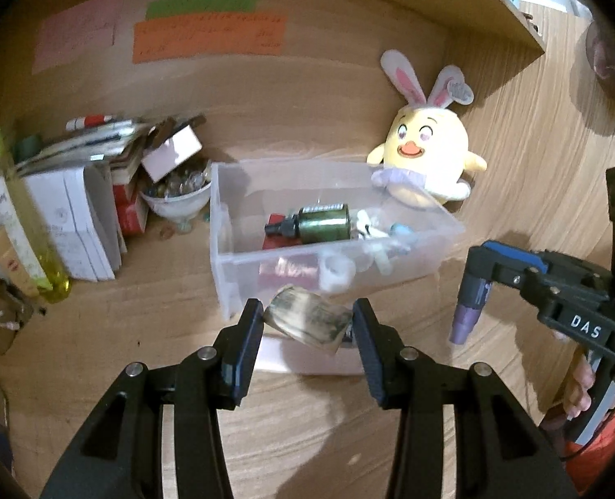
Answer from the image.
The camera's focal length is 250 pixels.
**Question:** Camera-wise, the yellow plush chick at (426, 165) or point (263, 453), which is closer? Reply in plain English.
**Answer:** It's point (263, 453).

**Question:** What's farther from the viewpoint: point (215, 357) or the green bottle at (323, 222)? Reply in plain English.
**Answer:** The green bottle at (323, 222) is further.

**Question:** how far behind the pink cream tube at (304, 360), depth-wise, is the tape roll at (335, 270)? Reply in plain English.
**Answer:** I'd say 1.1 in.

